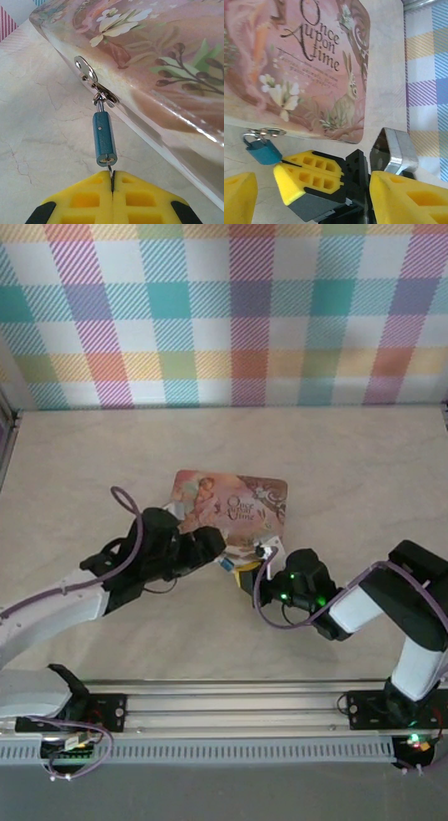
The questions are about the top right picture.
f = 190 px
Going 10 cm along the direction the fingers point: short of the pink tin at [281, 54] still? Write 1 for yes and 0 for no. 0
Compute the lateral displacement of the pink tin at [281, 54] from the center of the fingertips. Left: 0.9 in
